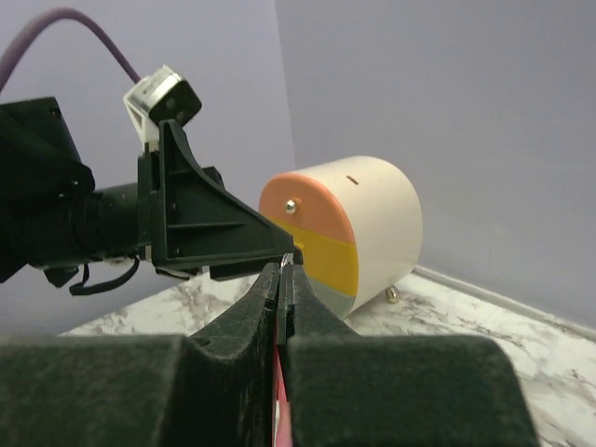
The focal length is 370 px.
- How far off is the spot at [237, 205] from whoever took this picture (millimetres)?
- about 239 millimetres
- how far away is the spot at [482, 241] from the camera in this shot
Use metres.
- about 0.652 metres
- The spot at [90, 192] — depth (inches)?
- about 10.8 inches
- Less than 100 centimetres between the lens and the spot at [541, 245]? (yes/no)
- yes
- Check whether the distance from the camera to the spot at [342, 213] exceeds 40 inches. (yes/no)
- no
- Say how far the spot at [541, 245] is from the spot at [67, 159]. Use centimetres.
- about 64.2 centimetres
